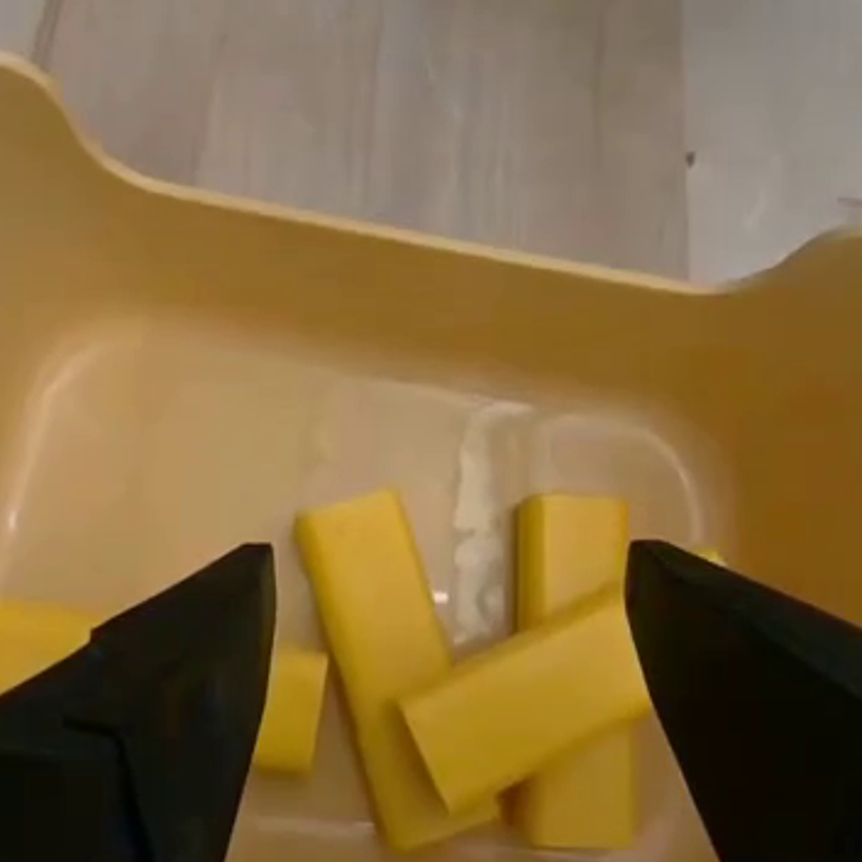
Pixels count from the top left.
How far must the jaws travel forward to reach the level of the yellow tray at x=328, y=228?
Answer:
0.067 meters.
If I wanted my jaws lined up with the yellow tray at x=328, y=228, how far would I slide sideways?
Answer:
Left: 0.021 meters.
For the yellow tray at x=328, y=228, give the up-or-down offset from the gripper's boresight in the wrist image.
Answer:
Up: 0.039 meters.
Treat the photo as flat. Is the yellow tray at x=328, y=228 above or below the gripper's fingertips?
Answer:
Above.
